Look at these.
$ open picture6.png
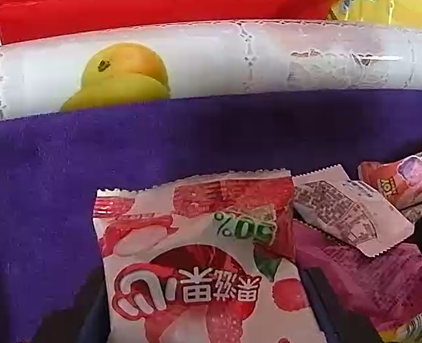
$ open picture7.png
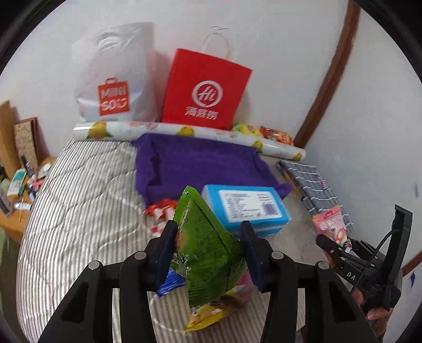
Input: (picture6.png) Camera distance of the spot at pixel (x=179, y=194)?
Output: Roughly 12.3 cm.
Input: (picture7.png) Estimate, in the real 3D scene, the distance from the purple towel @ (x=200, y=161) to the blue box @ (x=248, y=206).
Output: approx 19.7 cm
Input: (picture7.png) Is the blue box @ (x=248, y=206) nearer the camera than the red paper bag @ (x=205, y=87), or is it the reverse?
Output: The closer one is the blue box.
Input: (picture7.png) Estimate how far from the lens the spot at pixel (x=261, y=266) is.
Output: About 6.7 cm from the camera.
